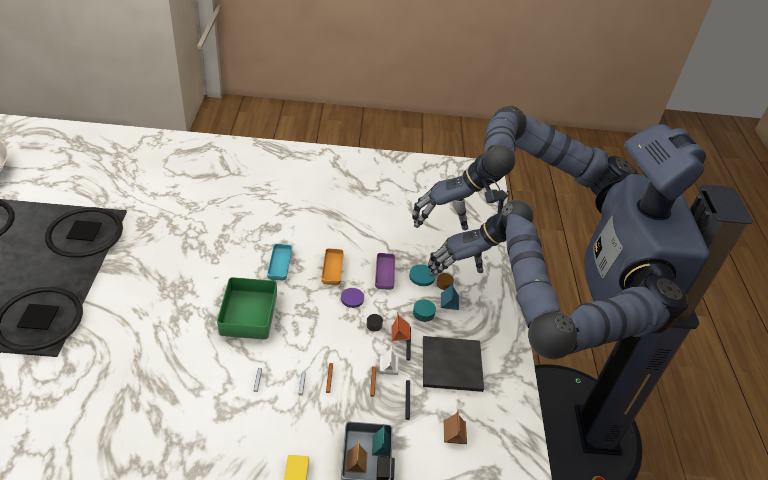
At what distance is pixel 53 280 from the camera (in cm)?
167.0

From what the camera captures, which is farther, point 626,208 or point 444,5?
point 444,5

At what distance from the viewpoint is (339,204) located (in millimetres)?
1987

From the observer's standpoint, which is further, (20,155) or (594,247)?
(20,155)

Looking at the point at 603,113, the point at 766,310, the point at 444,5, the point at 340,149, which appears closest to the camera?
the point at 340,149

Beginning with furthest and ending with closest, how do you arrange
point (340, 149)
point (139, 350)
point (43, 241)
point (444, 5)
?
point (444, 5)
point (340, 149)
point (43, 241)
point (139, 350)

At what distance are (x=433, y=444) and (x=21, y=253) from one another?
1147 millimetres

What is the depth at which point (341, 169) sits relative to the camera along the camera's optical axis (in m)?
2.110

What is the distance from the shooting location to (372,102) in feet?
13.343

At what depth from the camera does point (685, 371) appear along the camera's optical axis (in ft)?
9.282

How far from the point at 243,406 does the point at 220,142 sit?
0.988 metres

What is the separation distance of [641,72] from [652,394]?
78.49 inches

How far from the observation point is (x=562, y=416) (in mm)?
2309

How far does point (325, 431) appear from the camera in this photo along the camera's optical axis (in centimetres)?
144.2

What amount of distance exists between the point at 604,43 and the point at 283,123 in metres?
1.865

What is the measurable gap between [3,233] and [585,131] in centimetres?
329.8

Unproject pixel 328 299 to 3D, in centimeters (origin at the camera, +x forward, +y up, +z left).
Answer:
(171.4, -15.2, 14.1)

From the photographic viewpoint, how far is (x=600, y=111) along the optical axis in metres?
4.053

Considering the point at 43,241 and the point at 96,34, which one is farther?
the point at 96,34

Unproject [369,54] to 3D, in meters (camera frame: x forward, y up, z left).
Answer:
(3.851, 1.061, 0.083)

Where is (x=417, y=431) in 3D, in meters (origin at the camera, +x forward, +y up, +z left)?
(1.462, -0.416, -0.073)

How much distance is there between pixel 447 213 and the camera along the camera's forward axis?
2.000 metres

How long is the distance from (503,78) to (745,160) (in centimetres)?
154.5
